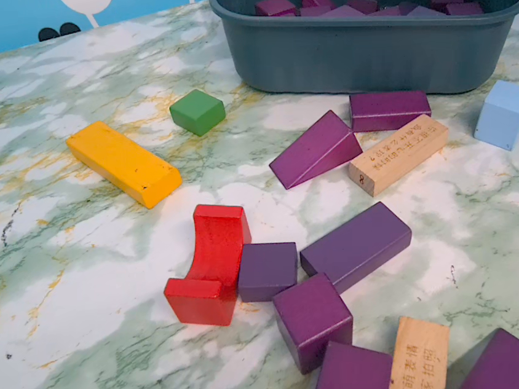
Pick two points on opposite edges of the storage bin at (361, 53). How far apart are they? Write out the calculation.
Actual size ≈ 21.2 cm
Opposite edges: (216, 14), (517, 14)
Size in pixels = 517 − 216 = 301 px
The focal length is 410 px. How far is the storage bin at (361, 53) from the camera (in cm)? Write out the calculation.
Depth = focal length × actual size ÷ size in pixels = 410 × 21.2 ÷ 301 = 28.9 cm
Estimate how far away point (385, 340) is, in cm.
21.8
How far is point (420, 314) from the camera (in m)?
0.226
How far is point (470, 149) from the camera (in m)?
0.305
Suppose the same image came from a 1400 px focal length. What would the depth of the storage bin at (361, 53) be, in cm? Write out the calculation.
Depth = focal length × actual size ÷ size in pixels = 1400 × 21.2 ÷ 301 = 98.6 cm
